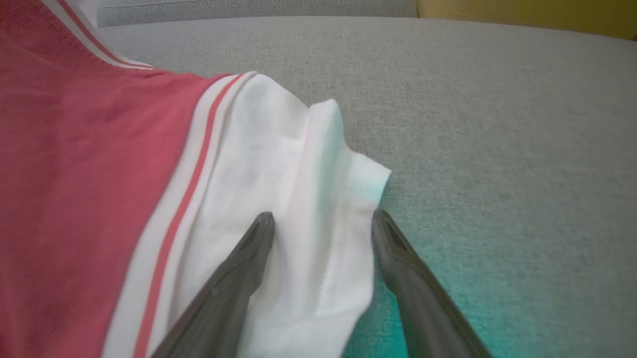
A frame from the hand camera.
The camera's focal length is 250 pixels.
1. How far back from the lens is the garment @ (298, 189)?
A: 99 mm
B: 68 mm
A
2. Work out how far the spot at pixel (366, 26) is from the camera's viewpoint.
A: 64 mm
B: 209 mm
C: 95 mm
D: 141 mm
B
3. Between the spot at pixel (119, 306) and the spot at pixel (124, 61), what's closest to the camera?
A: the spot at pixel (119, 306)
B: the spot at pixel (124, 61)
A
4. What's the distance from my viewpoint to the spot at pixel (99, 144)?
A: 219 mm
B: 424 mm
C: 113 mm
D: 59 mm
C
5. How much more distant from the viewpoint is the spot at pixel (152, 57) than the spot at pixel (203, 114)?
A: 62 mm
B: 31 mm
A
